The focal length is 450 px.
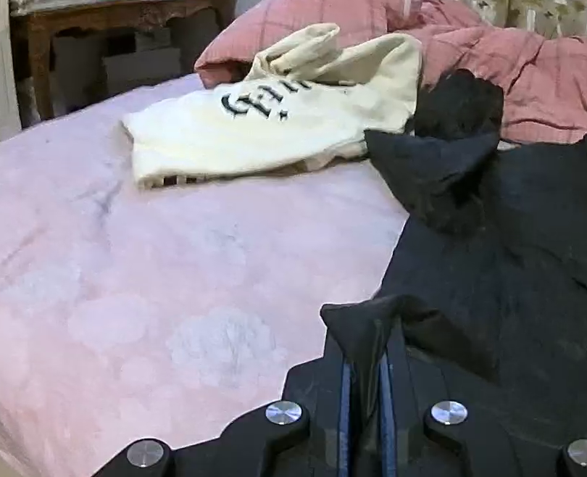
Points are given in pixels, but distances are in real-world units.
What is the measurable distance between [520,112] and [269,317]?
619mm

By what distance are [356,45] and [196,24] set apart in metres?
1.240

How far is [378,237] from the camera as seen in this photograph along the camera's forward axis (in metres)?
0.446

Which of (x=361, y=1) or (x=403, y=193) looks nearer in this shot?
(x=403, y=193)

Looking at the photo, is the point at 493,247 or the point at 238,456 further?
the point at 493,247

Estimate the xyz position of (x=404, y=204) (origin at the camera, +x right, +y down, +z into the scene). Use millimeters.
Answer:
(127, -39, 500)

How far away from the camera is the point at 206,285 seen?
0.373m

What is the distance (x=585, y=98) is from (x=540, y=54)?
0.472 ft

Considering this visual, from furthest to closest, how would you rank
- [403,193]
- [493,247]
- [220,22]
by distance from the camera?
[220,22], [403,193], [493,247]

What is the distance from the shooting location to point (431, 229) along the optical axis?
16.77 inches

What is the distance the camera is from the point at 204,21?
5.547ft

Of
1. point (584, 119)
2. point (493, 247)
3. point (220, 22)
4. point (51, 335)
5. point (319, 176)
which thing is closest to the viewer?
point (51, 335)

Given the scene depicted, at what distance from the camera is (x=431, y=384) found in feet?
0.295

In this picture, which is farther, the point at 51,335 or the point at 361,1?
the point at 361,1

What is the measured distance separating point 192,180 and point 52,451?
15.09 inches

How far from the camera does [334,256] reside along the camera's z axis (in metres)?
0.417

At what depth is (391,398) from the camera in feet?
0.288

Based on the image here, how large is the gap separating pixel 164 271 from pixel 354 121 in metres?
0.381

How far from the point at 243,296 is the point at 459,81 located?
0.608 metres

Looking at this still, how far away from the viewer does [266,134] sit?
0.593 m

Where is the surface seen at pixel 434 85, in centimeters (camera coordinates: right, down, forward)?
(25.8, -28.6, 76.3)

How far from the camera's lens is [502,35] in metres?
0.767

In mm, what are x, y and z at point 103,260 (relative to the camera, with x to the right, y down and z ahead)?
(-182, 23, 398)
